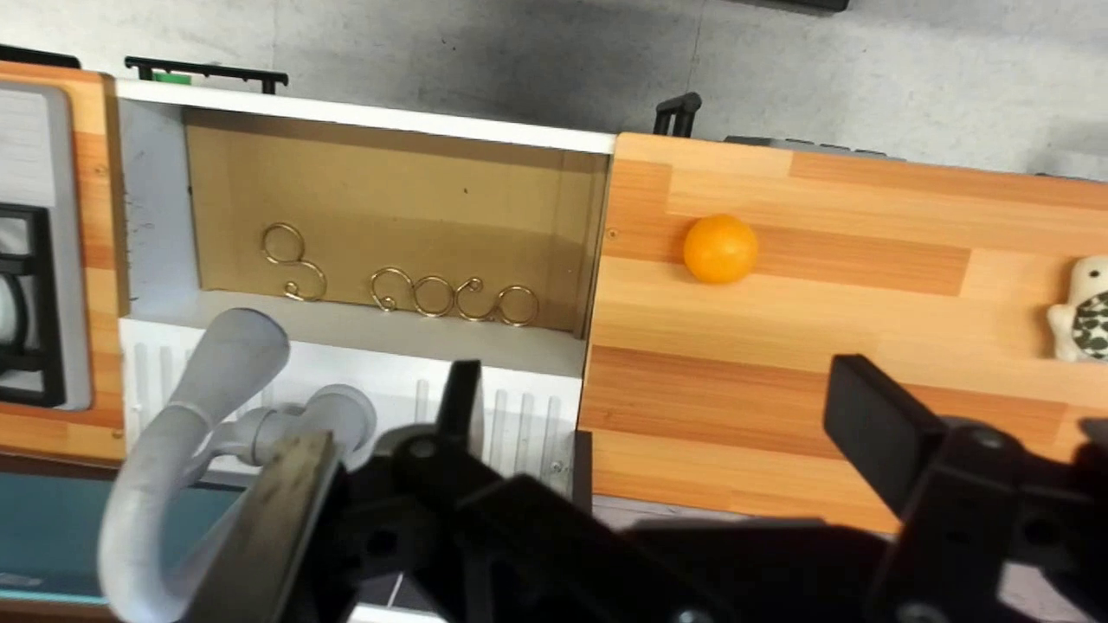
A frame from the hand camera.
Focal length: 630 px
Seen from the camera, the sink basin at (389, 189) lies at a depth of fifty-one centimetres.
Side to side, the width of the orange at (719, 250) is about five centimetres.
The z-distance from the camera to the orange at (719, 250) is forty-one centimetres.
